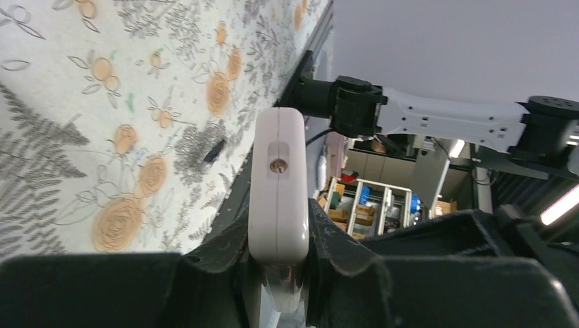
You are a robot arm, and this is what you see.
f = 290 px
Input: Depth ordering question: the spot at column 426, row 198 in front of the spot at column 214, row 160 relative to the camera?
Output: no
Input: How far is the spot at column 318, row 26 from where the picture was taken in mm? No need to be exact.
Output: Seen from the camera, the spot at column 318, row 26 lies at a depth of 599 mm.
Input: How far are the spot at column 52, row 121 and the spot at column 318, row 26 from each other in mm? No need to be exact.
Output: The direct distance between the spot at column 52, row 121 and the spot at column 318, row 26 works out to 556 mm.
